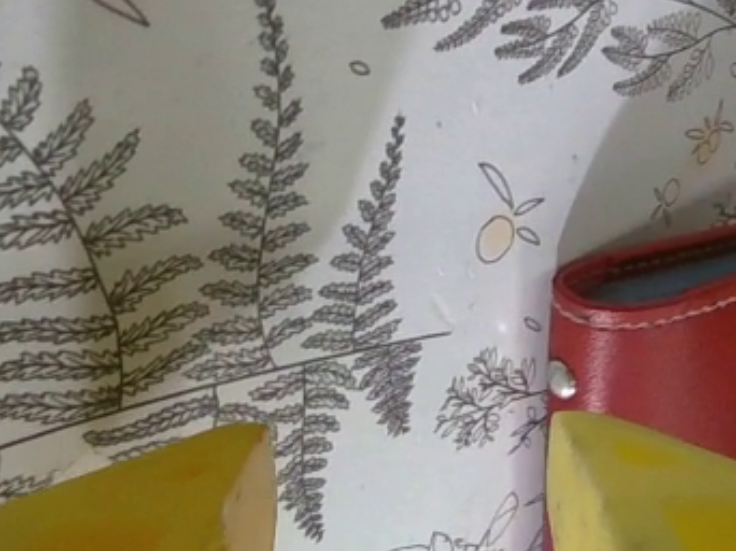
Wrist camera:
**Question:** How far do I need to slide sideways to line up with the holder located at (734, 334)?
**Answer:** right: 5 centimeters

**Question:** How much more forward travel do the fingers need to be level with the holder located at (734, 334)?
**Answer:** 4 centimeters

